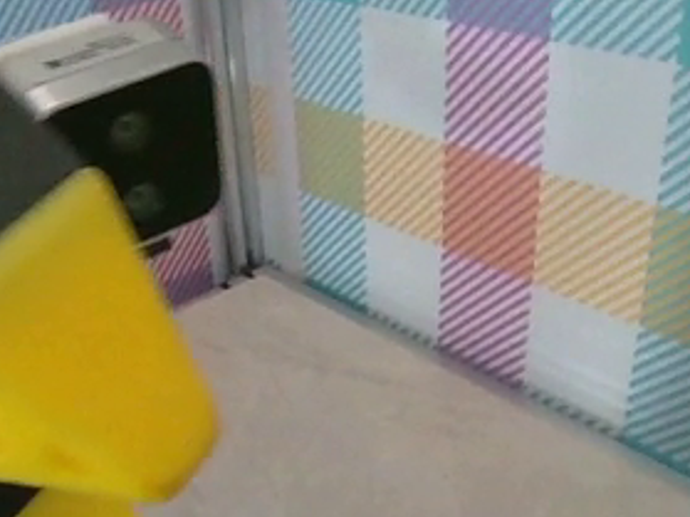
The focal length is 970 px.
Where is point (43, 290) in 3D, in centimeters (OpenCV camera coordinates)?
(-3.5, 0.4, 11.1)

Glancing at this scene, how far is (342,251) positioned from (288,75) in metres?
0.160

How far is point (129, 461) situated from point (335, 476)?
1.822 ft

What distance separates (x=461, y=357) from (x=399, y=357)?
0.056 meters

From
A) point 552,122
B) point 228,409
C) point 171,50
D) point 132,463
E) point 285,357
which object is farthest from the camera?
point 285,357

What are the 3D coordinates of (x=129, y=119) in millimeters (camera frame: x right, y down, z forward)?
(-45, -28, 201)

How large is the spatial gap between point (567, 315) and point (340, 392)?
0.579 ft

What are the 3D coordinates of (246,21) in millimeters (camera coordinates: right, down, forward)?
(-88, -207, 869)

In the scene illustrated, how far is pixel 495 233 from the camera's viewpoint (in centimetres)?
73.4

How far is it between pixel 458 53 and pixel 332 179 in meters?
0.192

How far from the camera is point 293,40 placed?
2.732 feet

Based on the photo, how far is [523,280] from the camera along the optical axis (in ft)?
2.392

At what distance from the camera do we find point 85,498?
0.192 m

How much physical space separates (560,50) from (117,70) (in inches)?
19.15

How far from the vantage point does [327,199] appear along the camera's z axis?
2.849 feet

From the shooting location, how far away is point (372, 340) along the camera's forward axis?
809 mm

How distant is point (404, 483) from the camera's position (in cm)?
64.6

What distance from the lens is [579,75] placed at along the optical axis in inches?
25.11

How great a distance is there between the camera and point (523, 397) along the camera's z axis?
756 mm

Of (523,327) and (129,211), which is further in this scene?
(523,327)

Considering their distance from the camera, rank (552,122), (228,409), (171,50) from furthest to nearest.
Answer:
(228,409) → (552,122) → (171,50)

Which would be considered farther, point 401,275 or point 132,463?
point 401,275

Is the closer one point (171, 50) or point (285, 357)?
point (171, 50)
